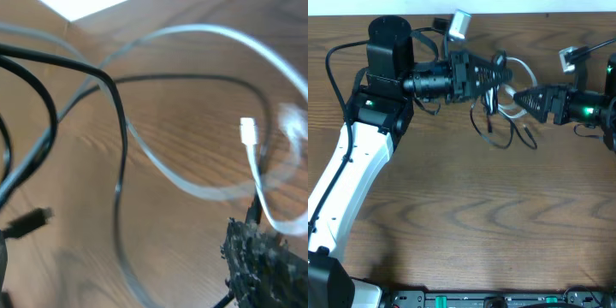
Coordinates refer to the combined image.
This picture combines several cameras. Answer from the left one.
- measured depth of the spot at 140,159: 43.8 centimetres
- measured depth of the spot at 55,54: 87.9 centimetres
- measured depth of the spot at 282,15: 35.7 centimetres
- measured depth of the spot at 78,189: 53.0 centimetres
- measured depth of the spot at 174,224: 35.9 centimetres
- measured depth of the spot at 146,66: 51.0 centimetres
